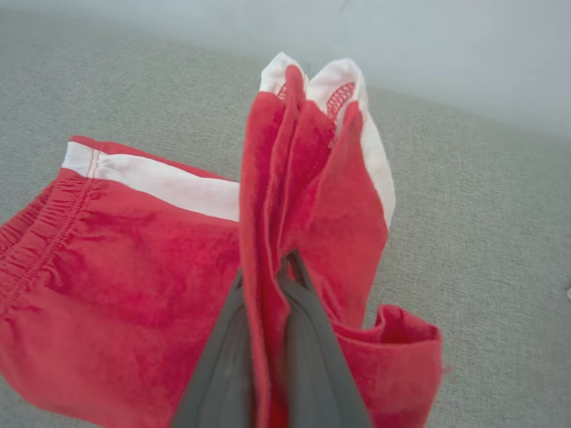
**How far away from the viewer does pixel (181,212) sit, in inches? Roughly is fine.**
approx. 7in

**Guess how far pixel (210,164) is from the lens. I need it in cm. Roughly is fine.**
approx. 23cm

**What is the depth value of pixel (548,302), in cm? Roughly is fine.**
approx. 20cm

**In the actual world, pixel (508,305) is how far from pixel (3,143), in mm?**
approx. 396mm

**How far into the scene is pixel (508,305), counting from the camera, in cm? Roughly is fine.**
approx. 19cm

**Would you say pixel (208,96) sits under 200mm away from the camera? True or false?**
false

